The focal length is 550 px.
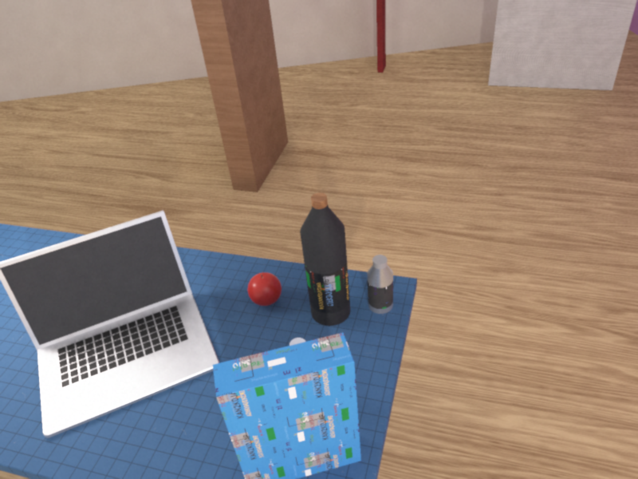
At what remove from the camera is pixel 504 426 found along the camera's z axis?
164.4cm

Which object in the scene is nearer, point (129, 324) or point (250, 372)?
point (250, 372)

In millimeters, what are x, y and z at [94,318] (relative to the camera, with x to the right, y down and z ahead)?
(-497, 174, 1218)

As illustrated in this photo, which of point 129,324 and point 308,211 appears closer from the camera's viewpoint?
point 129,324

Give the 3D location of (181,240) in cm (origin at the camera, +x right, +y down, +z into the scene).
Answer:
(-61.3, 0.5, 245.4)

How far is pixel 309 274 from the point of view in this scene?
43.79 inches

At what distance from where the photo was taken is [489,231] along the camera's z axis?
2323mm

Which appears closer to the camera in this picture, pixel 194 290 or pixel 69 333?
pixel 69 333

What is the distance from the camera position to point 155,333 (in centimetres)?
120.1

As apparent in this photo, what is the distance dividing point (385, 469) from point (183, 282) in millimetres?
811

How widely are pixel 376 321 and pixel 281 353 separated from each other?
1.417 feet

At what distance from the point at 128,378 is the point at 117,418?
86mm

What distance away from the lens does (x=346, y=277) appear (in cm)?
113.5

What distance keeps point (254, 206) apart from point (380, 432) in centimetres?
174.0

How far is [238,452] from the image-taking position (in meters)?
0.85

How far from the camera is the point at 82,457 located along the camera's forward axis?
3.288ft

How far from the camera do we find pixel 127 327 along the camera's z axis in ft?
4.01
